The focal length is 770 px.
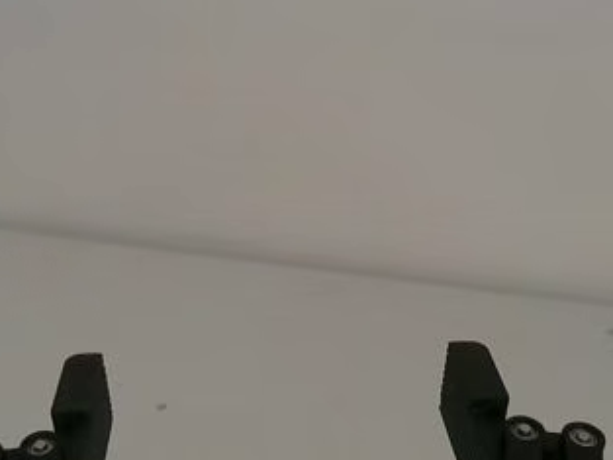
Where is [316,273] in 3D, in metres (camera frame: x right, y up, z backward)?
(0.006, -0.028, -0.496)

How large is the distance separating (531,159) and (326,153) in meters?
0.12

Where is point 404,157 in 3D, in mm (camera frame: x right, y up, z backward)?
(59, 44, -483)

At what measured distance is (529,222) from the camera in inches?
19.48

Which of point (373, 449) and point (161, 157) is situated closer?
point (373, 449)

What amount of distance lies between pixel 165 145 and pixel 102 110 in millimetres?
45

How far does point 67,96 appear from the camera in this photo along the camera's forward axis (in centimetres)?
48.7

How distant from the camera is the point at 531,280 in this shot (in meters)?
0.51

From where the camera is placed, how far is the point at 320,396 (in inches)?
15.56

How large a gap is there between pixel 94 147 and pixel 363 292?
197 mm

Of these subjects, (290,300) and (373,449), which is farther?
(290,300)

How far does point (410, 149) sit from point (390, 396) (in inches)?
6.18

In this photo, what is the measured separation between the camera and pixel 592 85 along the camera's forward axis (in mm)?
447

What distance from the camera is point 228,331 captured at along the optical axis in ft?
1.42

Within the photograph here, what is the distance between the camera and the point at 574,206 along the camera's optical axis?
48.6cm

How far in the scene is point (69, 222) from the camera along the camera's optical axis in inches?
20.49

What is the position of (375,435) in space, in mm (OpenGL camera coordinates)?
(34, -102, -376)

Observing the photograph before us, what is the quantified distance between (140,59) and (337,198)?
5.90 inches

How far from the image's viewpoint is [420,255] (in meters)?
0.51

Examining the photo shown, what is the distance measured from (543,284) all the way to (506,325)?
59 millimetres

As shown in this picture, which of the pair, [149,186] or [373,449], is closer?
[373,449]
